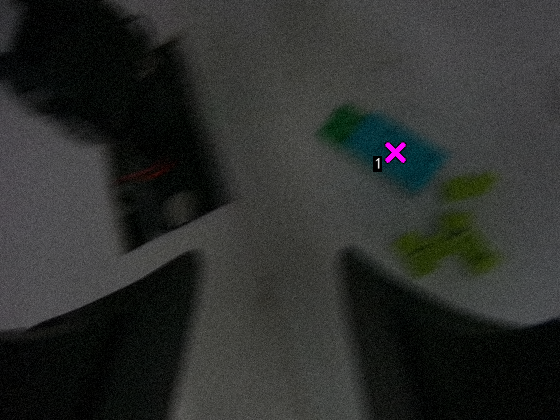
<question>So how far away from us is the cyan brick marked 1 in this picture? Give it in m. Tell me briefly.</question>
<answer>Close to 0.239 m.</answer>
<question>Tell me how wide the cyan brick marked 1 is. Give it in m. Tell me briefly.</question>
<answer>0.033 m or so.</answer>
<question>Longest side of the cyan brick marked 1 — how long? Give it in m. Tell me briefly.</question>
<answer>It's 0.062 m long.</answer>
